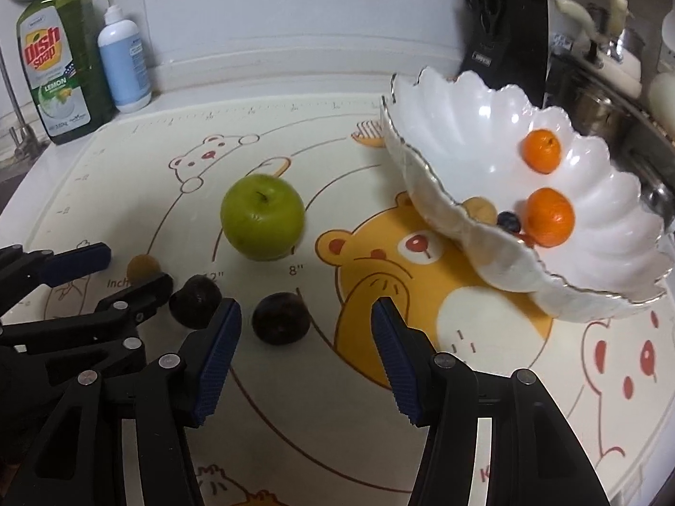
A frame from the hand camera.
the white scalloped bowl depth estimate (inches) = 10.2
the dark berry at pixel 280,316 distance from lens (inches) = 5.1
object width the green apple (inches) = 1.8
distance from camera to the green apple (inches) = 6.0
